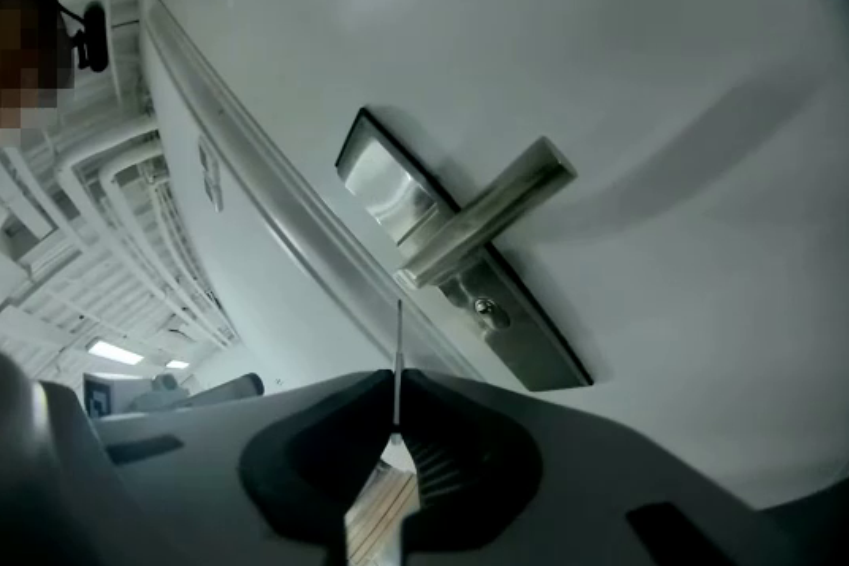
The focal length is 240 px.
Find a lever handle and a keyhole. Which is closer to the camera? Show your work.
Lever handle: at (501, 208), depth ≈ 9.7 cm
Keyhole: at (488, 309), depth ≈ 20.5 cm
Depths: 9.7 < 20.5
Closer: lever handle
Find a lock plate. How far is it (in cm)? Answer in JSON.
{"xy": [536, 348], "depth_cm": 19.6}
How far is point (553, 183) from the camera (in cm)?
8.1
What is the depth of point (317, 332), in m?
0.580
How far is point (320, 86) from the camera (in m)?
0.186
